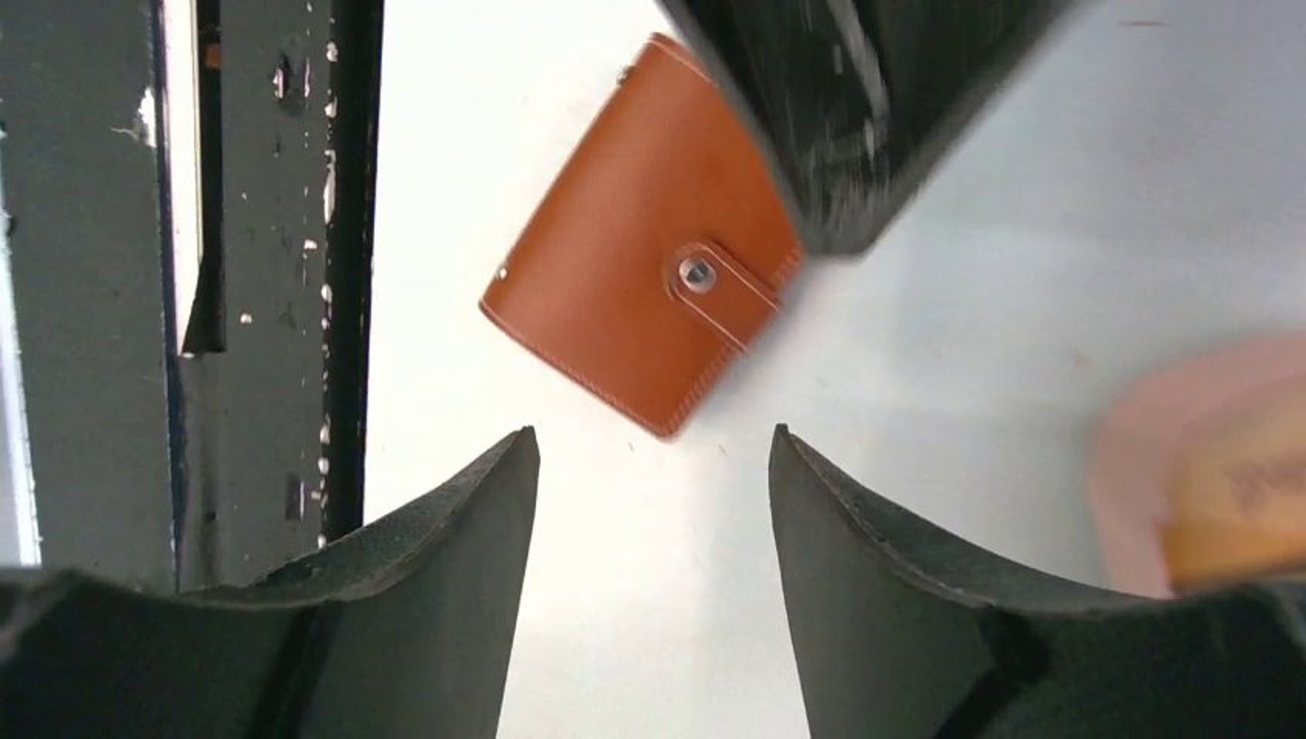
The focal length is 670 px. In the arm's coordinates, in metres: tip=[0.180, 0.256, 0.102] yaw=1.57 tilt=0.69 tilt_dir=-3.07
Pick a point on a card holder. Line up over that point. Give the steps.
Card holder: pixel (655, 257)
Spot straight below the gripper: (665, 381)
Gap right in the picture ~ -0.003 m
Gap up in the picture ~ 0.039 m
Picture right, in the arm's axes = (cos(yaw), sin(yaw)) = (cos(1.57), sin(1.57)) = (0.001, 1.000)
Picture up, in the arm's axes = (-sin(yaw), cos(yaw)) = (-1.000, 0.001)
Move = gap right * picture right + gap up * picture up = -0.003 * (0.001, 1.000) + 0.039 * (-1.000, 0.001) = (-0.039, -0.003) m
Target = tip + move = (0.180, 0.256) + (-0.039, -0.003) = (0.141, 0.253) m
Distance to move = sqrt((-0.039)**2 + (-0.003)**2) = 0.039 m
Lined up before the move (within 0.02 m)? 0.039 >= 0.02, so no
